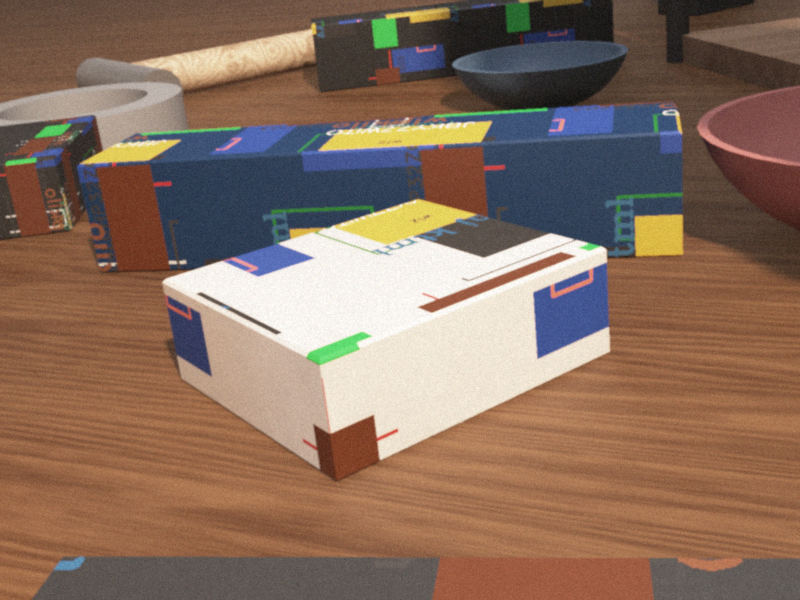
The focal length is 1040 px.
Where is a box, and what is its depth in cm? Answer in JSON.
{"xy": [387, 328], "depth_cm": 20.9}
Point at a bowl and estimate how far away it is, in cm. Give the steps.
Position in the image: (541, 82)
Opposite edges: (461, 80), (617, 71)
Apparent span = √((617 − 461)² + (80 − 71)²) = 156 px
True span ≈ 7.5 cm
Distance from the camera = focal length × true span / apparent span = 1040 × 7.5 / 156 = 50.0 cm
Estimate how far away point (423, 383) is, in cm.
21.6
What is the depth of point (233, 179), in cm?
32.7
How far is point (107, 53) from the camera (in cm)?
93.9
